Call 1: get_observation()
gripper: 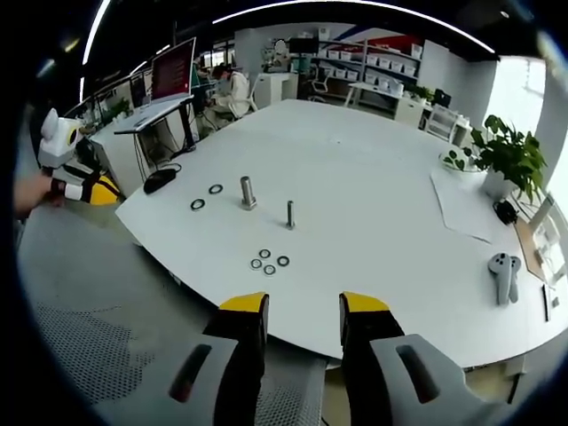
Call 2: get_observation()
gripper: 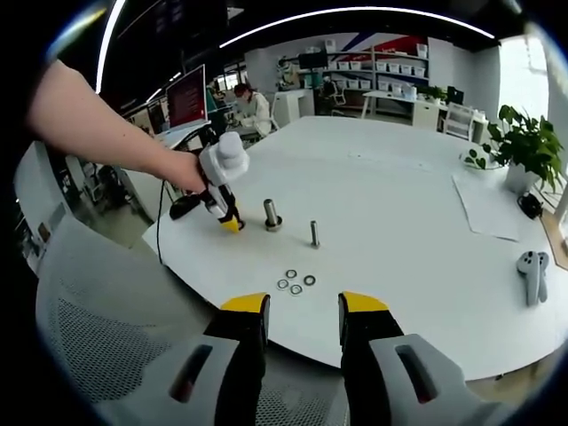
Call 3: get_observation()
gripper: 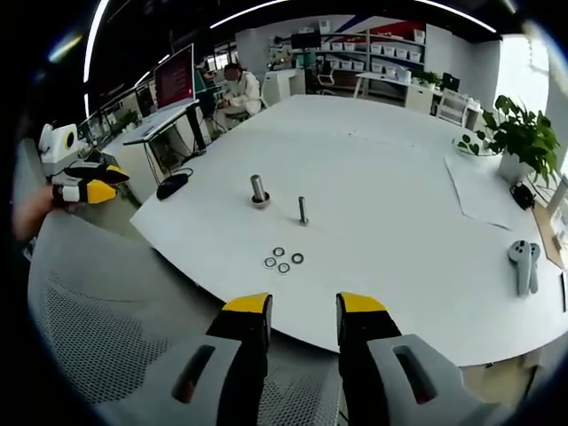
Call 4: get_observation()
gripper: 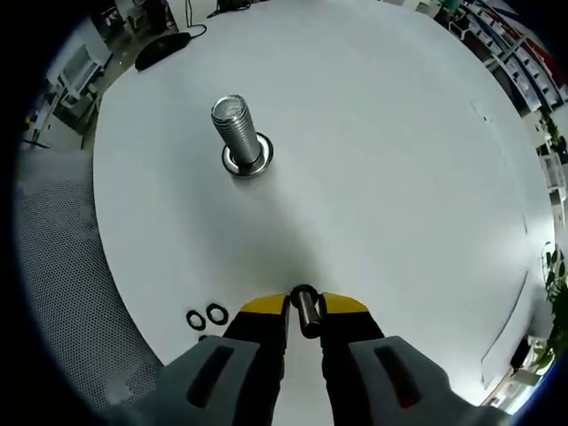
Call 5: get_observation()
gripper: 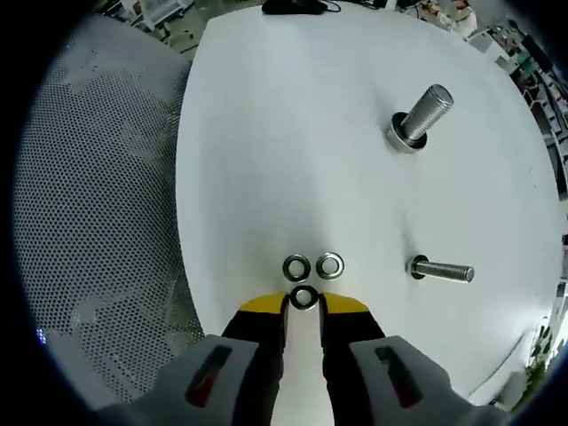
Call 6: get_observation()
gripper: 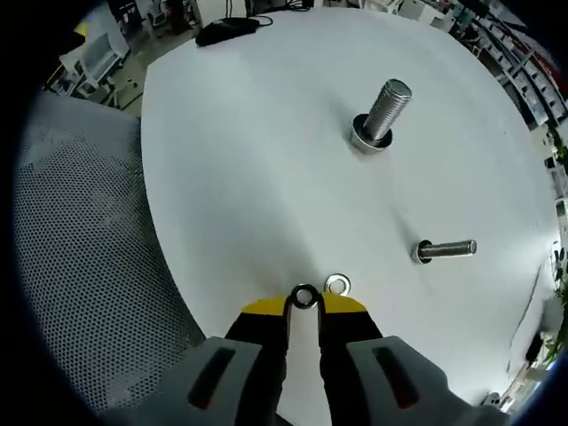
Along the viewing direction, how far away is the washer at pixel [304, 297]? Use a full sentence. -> The camera sees the washer at pixel [304, 297] at a depth of 0.12 meters.
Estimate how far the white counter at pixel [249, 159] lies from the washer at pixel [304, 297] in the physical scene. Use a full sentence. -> Between the washer at pixel [304, 297] and the white counter at pixel [249, 159], the distance is 0.11 meters.
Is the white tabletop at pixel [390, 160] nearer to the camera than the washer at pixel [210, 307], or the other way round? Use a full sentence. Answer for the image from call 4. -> When the washer at pixel [210, 307] and the white tabletop at pixel [390, 160] are compared by distance to the camera, the closer is the washer.
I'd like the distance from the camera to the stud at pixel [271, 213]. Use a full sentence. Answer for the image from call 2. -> The stud at pixel [271, 213] is at a depth of 0.36 meters.
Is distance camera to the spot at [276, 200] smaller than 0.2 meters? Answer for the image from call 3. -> nope
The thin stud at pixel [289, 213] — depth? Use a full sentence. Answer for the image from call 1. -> Relative to the camera, the thin stud at pixel [289, 213] sits at a depth of 0.32 meters.
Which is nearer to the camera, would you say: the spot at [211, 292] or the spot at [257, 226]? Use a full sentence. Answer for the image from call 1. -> Between the spot at [257, 226] and the spot at [211, 292], the nearer to the camera turns out to be the spot at [211, 292].
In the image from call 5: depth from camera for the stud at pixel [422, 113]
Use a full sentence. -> The depth of the stud at pixel [422, 113] is 0.09 meters.
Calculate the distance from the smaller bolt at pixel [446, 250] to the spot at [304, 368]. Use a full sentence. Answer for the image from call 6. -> distance from the smaller bolt at pixel [446, 250] to the spot at [304, 368] is roughly 0.13 meters
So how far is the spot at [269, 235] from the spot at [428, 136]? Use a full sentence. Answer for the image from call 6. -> The segment joining the spot at [269, 235] and the spot at [428, 136] has a length of 0.19 meters.
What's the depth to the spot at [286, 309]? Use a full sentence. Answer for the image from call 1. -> The distance between the lens and the spot at [286, 309] is 0.24 meters.
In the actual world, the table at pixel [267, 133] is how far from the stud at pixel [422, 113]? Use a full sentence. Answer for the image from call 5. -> A straight line from the table at pixel [267, 133] to the stud at pixel [422, 113] would be 0.12 meters long.
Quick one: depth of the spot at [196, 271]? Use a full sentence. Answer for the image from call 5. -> The spot at [196, 271] has a depth from the camera of 0.13 meters.
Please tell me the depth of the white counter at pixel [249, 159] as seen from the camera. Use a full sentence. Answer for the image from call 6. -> The estimated depth of the white counter at pixel [249, 159] from the camera is 0.15 meters.
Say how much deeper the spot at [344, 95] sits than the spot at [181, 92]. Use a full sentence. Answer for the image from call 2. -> From the camera, the spot at [344, 95] is more distant than the spot at [181, 92] by 4.00 meters.
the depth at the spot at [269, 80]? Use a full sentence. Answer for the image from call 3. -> The image puts the spot at [269, 80] at a depth of 3.01 meters.
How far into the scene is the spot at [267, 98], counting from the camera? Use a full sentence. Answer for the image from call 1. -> The depth of the spot at [267, 98] is 3.19 meters.
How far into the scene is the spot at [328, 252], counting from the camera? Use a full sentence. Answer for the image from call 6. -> Seen from the camera, the spot at [328, 252] lies at a depth of 0.13 meters.
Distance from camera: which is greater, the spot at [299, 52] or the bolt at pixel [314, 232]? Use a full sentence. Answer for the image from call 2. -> Between the spot at [299, 52] and the bolt at pixel [314, 232], the one lying at greater depth is the spot at [299, 52].
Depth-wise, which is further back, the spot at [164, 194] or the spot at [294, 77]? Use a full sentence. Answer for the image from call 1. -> When the spot at [164, 194] and the spot at [294, 77] are compared by camera distance, the farther is the spot at [294, 77].
